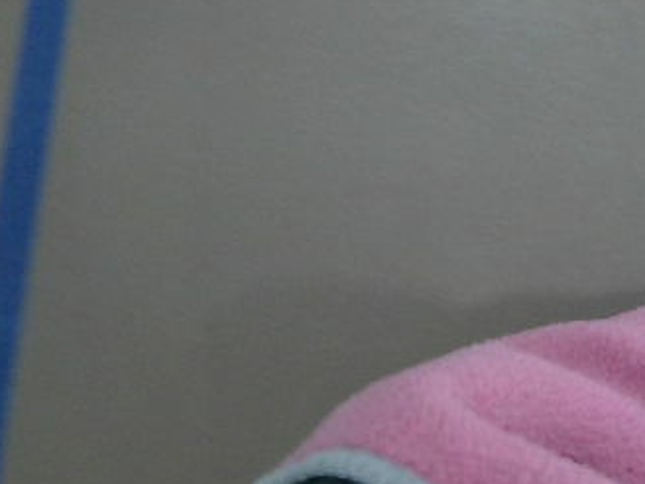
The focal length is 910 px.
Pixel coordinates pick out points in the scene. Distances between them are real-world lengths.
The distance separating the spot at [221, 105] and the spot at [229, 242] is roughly 3 centimeters.
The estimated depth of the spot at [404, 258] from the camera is 22 centimeters.
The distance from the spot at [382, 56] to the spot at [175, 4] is 5 centimeters.
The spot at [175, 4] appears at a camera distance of 23 centimeters.
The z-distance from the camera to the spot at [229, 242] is 22 centimeters.
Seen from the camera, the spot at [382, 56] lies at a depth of 23 centimeters.
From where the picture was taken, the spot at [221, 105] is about 22 centimeters away.
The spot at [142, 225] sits 22 centimeters from the camera.
